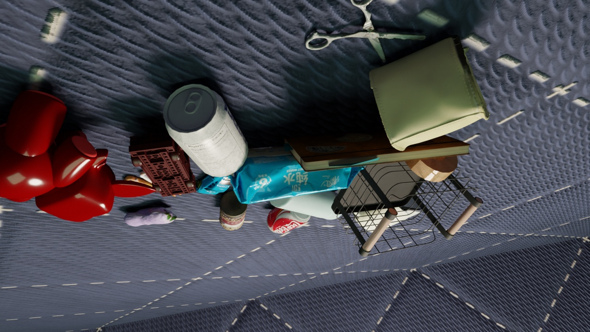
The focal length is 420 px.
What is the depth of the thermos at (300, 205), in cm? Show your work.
Opposite edges: (269, 201), (334, 199)
Real span across the view: about 13.9 cm
Apparent span = sqrt((334 - 269)^2 + (201 - 199)^2) = 65 px
Distance from the camera = focal length * real span / apparent span = 420 * 13.9 / 65 = 89.8 cm
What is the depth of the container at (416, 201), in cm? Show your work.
Opposite edges: (331, 208), (468, 181)
Real span across the view: about 26.1 cm
Apparent span = sqrt((468 - 331)^2 + (208 - 181)^2) = 140 px
Distance from the camera = focal length * real span / apparent span = 420 * 26.1 / 140 = 78.3 cm
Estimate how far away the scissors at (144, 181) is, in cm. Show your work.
Opposite edges: (124, 176), (160, 190)
Real span across the view: about 7.1 cm
Apparent span = sqrt((160 - 124)^2 + (190 - 176)^2) = 39 px
Distance from the camera = focal length * real span / apparent span = 420 * 7.1 / 39 = 76.5 cm
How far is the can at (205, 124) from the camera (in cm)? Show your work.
Opposite edges: (174, 91), (241, 166)
Real span across the view: about 13.3 cm
Apparent span = sqrt((241 - 174)^2 + (166 - 91)^2) = 101 px
Distance from the camera = focal length * real span / apparent span = 420 * 13.3 / 101 = 55.3 cm
